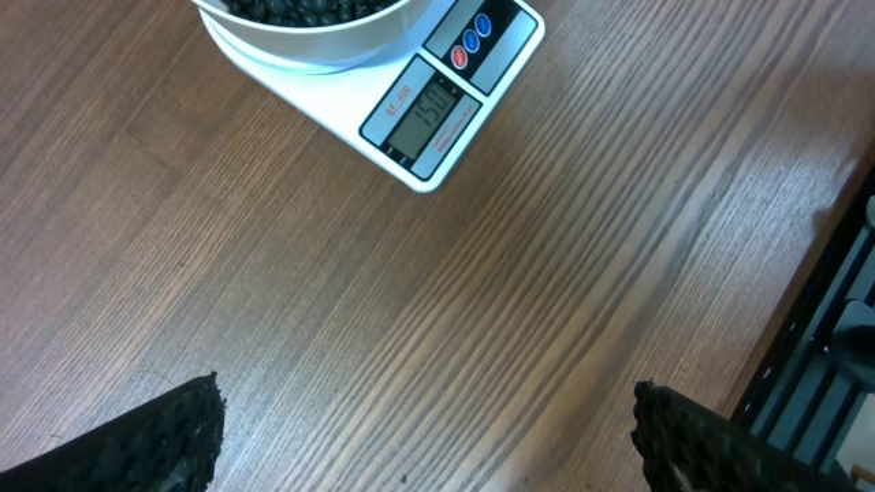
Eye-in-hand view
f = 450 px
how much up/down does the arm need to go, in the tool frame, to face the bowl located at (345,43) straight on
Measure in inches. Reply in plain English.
The vertical component of the bowl located at (345,43)'s offset from the gripper axis, in the wrist image, is 2.6 inches up.
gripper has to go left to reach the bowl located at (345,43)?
Yep.
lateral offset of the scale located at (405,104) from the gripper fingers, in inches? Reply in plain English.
Compared with the fingertips, the scale located at (405,104) sits off to the side by 0.9 inches to the left.
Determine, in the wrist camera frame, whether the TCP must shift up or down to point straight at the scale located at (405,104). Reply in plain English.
To be aimed dead at the scale located at (405,104), I should move in my camera view up.
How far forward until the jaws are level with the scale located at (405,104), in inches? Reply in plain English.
The approach depth from the fingertips to the scale located at (405,104) is about 8.9 inches.
